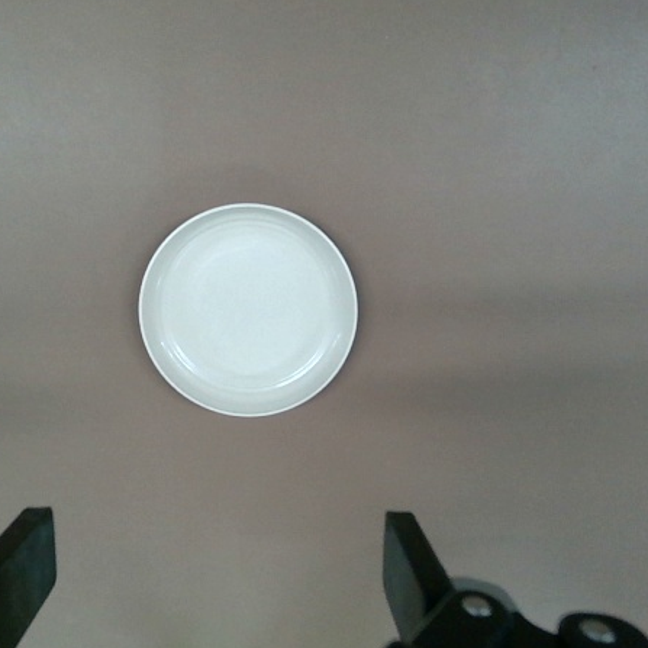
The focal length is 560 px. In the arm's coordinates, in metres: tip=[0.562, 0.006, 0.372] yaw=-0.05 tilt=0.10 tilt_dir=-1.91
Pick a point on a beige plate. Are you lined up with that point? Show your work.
Beige plate: at (248, 308)
Where the gripper would land: (257, 301)
Offset right in the picture ≈ -0.008 m
Offset up in the picture ≈ -0.006 m
Picture right, in the arm's axes = (cos(yaw), sin(yaw)) = (cos(-0.05), sin(-0.05)) = (0.999, -0.050)
Picture up, in the arm's axes = (-sin(yaw), cos(yaw)) = (0.050, 0.999)
Move = offset right * picture right + offset up * picture up = -0.008 * (0.999, -0.050) + (-0.006) * (0.050, 0.999) = (-0.008, -0.006) m
Target = tip + move = (0.562, 0.006) + (-0.008, -0.006) = (0.554, 0.000) m
Length of the move = sqrt((-0.008)^2 + (-0.006)^2) = 0.010 m
Lined up (within 0.02 m)? 0.010 < 0.02, so yes
